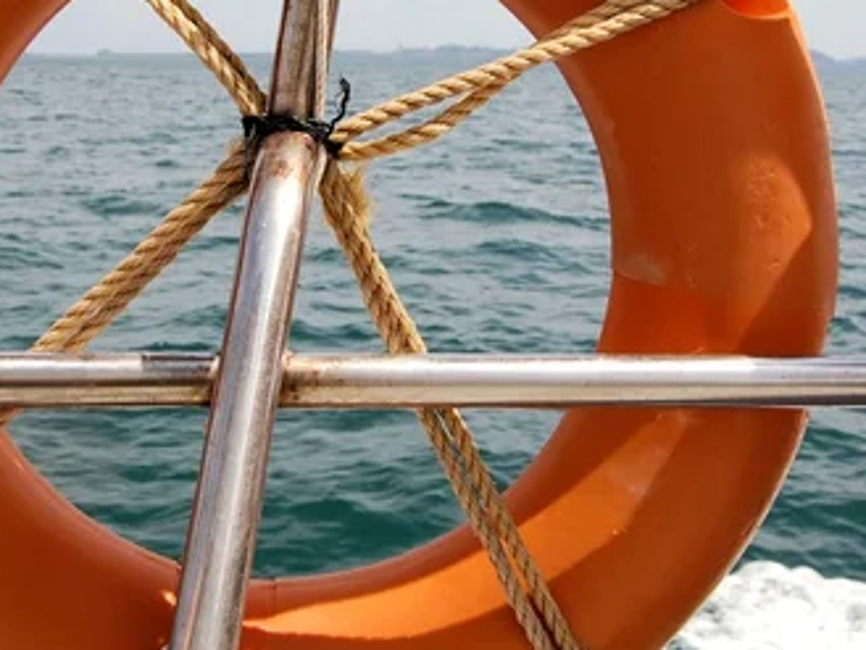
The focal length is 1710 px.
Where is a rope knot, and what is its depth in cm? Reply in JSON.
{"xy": [298, 125], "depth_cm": 101.6}
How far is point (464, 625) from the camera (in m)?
1.19
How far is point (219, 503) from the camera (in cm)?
88.8
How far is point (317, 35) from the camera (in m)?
1.01
